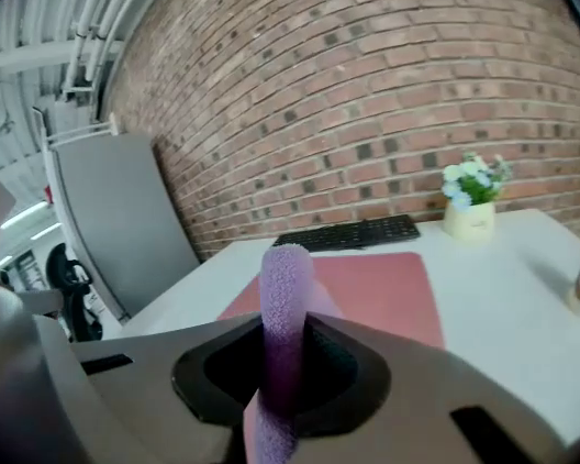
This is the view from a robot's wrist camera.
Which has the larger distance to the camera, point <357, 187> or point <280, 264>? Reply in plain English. The more distant is point <357, 187>.
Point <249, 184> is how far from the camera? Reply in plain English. I'd estimate 24.6 inches.
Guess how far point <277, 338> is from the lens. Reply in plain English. Looks like 3.3 inches.
